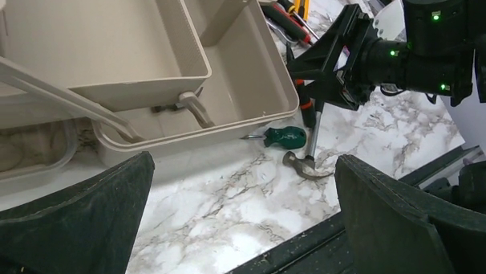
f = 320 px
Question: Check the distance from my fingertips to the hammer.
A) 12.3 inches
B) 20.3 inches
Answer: A)

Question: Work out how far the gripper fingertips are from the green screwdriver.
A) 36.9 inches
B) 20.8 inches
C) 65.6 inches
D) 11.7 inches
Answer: D)

